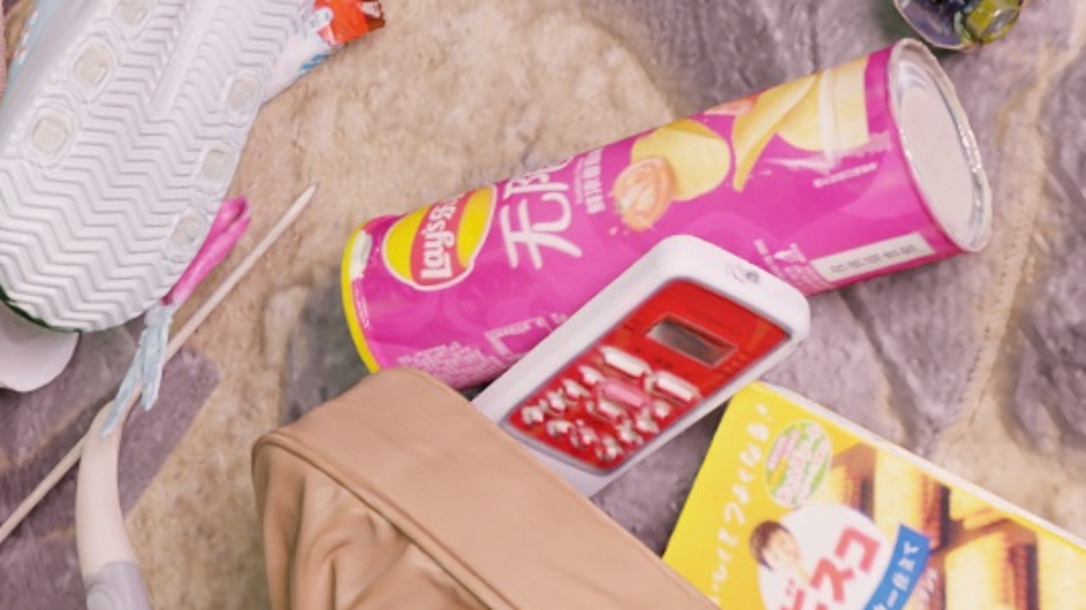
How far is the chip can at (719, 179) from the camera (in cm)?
62.8
